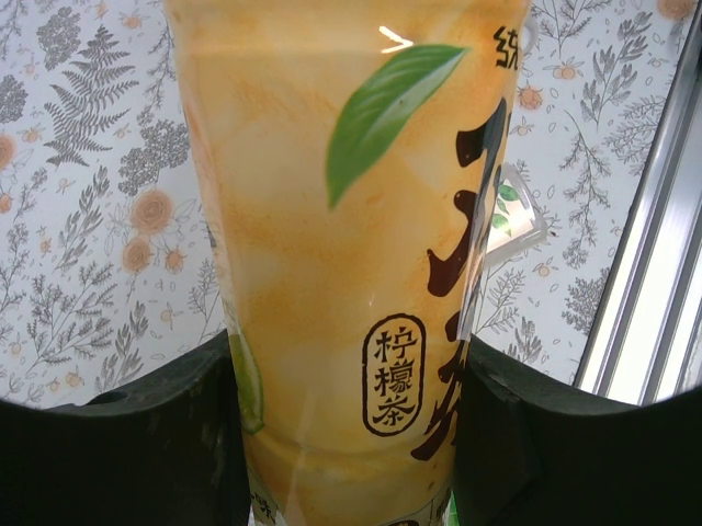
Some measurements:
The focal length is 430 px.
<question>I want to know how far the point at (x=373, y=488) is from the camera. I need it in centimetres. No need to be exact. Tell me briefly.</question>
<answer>It's about 9 centimeters away.</answer>
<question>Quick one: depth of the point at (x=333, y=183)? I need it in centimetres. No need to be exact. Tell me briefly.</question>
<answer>I'd estimate 7 centimeters.</answer>
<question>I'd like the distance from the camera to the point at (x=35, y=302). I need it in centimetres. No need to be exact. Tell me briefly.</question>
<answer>The camera is 39 centimeters from the point at (x=35, y=302).</answer>
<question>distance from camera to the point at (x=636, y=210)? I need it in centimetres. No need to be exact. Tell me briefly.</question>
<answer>Its depth is about 33 centimeters.</answer>
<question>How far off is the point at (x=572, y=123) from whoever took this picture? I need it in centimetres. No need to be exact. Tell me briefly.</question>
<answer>35 centimeters.</answer>
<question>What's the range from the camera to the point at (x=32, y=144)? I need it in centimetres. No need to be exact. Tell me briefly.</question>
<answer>I'd estimate 43 centimeters.</answer>
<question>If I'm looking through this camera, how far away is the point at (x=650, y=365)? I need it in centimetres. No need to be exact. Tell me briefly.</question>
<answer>30 centimeters, roughly.</answer>
